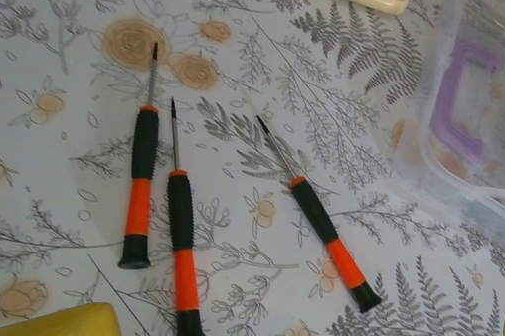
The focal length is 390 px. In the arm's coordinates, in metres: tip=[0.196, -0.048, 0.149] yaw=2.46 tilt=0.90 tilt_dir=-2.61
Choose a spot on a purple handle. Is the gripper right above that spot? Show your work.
Purple handle: at (446, 104)
Spot straight below the gripper: (210, 325)
Error right in the picture ≈ 0.191 m
Error up in the picture ≈ 0.181 m
Picture right, in the arm's axes = (cos(yaw), sin(yaw)) = (cos(2.46), sin(2.46)) = (-0.777, 0.630)
Picture up, in the arm's axes = (-sin(yaw), cos(yaw)) = (-0.630, -0.777)
Move = error right * picture right + error up * picture up = 0.191 * (-0.777, 0.630) + 0.181 * (-0.630, -0.777) = (-0.262, -0.020) m
Goal = tip + move = (0.196, -0.048) + (-0.262, -0.020) = (-0.066, -0.068) m
Length of the move = sqrt((-0.262)^2 + (-0.020)^2) = 0.263 m
Lined up (within 0.02 m)? 0.263 >= 0.02, so no
